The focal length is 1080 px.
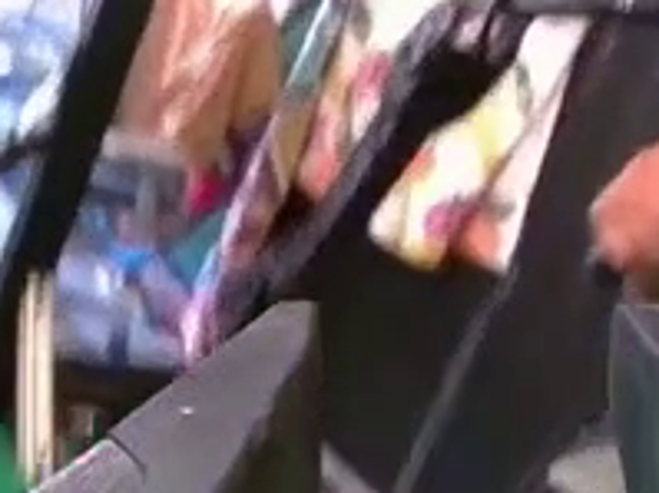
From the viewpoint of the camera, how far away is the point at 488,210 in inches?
107.15

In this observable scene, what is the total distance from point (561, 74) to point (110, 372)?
1.910m

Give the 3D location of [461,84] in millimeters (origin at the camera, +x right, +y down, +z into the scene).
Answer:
(105, -129, 839)

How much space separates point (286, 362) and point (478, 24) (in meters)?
0.760

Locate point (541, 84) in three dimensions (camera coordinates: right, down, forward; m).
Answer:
(0.530, -0.407, 2.646)

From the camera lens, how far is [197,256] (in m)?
3.266

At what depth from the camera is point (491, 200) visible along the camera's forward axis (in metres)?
2.724

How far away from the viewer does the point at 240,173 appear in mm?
3220

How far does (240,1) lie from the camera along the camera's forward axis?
2.968 m

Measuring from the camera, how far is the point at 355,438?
3.002 meters

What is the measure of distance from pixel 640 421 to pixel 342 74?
3002 millimetres

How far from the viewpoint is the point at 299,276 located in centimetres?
94.2

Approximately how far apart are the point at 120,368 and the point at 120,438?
35.32 inches

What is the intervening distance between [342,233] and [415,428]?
2.001m

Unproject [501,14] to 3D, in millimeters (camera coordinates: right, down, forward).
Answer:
(133, -179, 812)

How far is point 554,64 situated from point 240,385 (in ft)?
8.663

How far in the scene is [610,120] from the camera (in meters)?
2.510

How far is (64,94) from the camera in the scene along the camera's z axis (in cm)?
79.4
